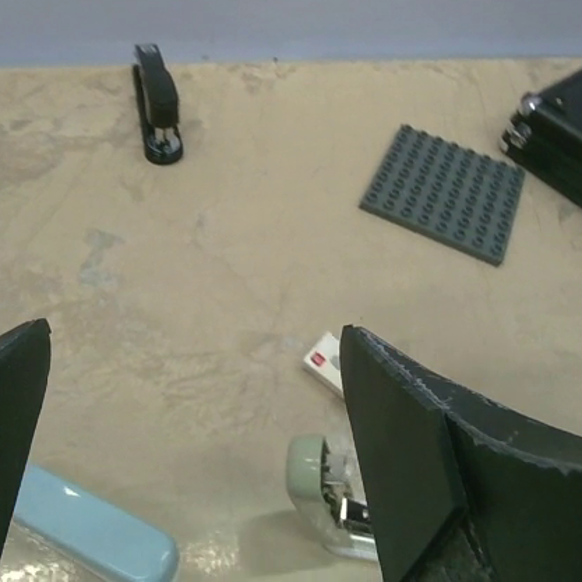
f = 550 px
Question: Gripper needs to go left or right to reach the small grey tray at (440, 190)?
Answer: Right.

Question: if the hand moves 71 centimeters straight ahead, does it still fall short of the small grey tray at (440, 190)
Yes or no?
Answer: No.

